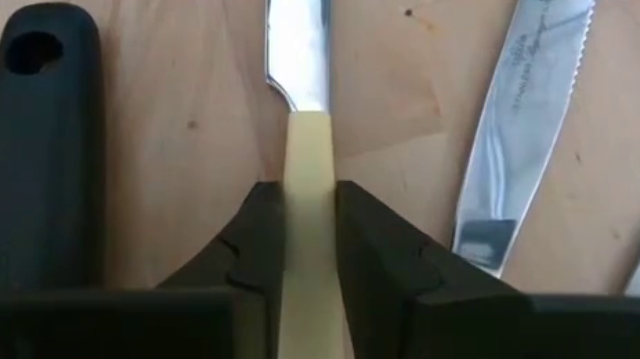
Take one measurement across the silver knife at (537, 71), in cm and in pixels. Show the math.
True size ≈ 1.8 cm
Edge pixels: (500, 59), (575, 83)
Size in the image = √((575 - 500)² + (83 - 59)²) = 79 px
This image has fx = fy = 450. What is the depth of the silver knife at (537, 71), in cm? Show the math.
Depth = focal length × true size / size in the image = 450 × 1.8 / 79 = 10.3 cm
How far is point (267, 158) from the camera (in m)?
0.11
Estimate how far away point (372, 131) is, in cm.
10.7
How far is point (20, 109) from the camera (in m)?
0.10
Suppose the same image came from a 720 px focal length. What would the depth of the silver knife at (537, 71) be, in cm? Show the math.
Depth = focal length × true size / size in the image = 720 × 1.8 / 79 = 16.4 cm
